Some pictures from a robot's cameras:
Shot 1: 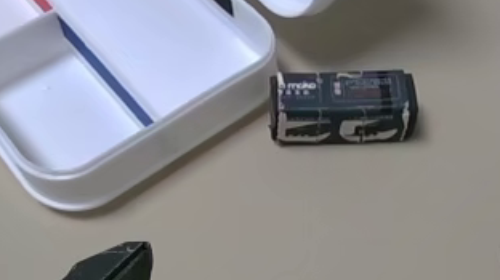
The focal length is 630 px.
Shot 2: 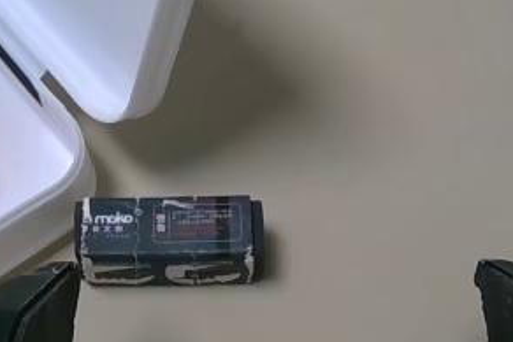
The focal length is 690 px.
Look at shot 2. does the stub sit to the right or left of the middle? Left.
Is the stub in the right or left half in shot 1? Right.
